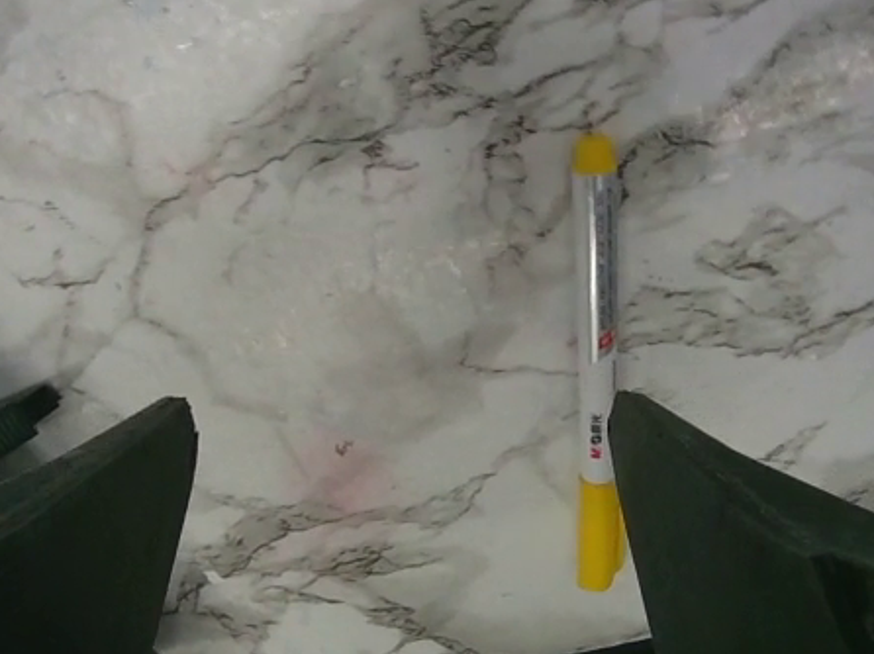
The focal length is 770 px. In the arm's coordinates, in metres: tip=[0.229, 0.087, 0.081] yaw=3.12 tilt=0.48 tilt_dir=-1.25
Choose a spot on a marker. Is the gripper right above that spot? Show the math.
Marker: pixel (594, 167)
Going straight down, the gripper lands at: (455, 280)
Gap right in the image ≈ 0.035 m
Gap up in the image ≈ 0.034 m
Image right, in the arm's axes = (cos(yaw), sin(yaw)) = (cos(3.12), sin(3.12)) = (-1.000, 0.022)
Image up, in the arm's axes = (-sin(yaw), cos(yaw)) = (-0.022, -1.000)
Move = gap right · image right + gap up · image up = 0.035 · (-1.000, 0.022) + 0.034 · (-0.022, -1.000) = (-0.036, -0.033) m
Goal = tip + move = (0.229, 0.087) + (-0.036, -0.033) = (0.193, 0.054) m
Length of the move = √((-0.036)² + (-0.033)²) = 0.049 m
Lined up (within 0.02 m)? 0.049 ≥ 0.02, so no
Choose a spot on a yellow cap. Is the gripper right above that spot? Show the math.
Yellow cap: pixel (604, 549)
Going straight down, the gripper lands at: (455, 280)
Gap right in the image ≈ 0.047 m
Gap up in the image ≈ -0.083 m
Image right, in the arm's axes = (cos(yaw), sin(yaw)) = (cos(3.12), sin(3.12)) = (-1.000, 0.022)
Image up, in the arm's axes = (-sin(yaw), cos(yaw)) = (-0.022, -1.000)
Move = gap right · image right + gap up · image up = 0.047 · (-1.000, 0.022) + (-0.083) · (-0.022, -1.000) = (-0.045, 0.084) m
Goal = tip + move = (0.229, 0.087) + (-0.045, 0.084) = (0.184, 0.171) m
Length of the move = √((-0.045)² + 0.084²) = 0.095 m
Lined up (within 0.02 m)? 0.095 ≥ 0.02, so no
